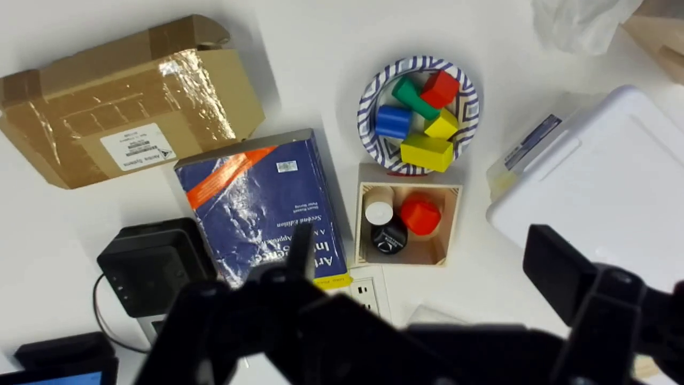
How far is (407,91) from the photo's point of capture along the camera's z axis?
48.1 centimetres

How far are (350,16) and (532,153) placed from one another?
27.2 centimetres

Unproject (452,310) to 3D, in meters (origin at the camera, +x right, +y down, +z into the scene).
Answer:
(0.186, 0.202, 0.680)

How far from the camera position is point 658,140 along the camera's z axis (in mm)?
410

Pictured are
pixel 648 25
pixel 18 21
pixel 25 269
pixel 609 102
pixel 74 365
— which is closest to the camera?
pixel 609 102

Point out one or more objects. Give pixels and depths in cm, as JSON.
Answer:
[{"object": "red block", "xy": [441, 89], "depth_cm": 46.2}, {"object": "patterned white plate", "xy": [367, 119], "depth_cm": 49.6}]

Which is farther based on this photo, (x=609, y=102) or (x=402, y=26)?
(x=402, y=26)

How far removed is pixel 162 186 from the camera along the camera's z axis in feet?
1.909

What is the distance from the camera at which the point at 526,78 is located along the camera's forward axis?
0.503m

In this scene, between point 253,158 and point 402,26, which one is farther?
point 253,158

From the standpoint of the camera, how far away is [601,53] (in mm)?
450

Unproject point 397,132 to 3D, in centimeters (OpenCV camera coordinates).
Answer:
(6.6, -7.7, 49.1)

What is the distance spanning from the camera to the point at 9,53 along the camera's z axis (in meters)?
0.500

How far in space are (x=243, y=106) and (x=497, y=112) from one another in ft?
1.082

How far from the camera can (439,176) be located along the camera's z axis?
0.532m

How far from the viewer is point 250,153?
19.98 inches

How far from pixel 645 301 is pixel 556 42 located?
0.451m

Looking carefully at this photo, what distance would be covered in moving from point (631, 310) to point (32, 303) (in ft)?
2.871
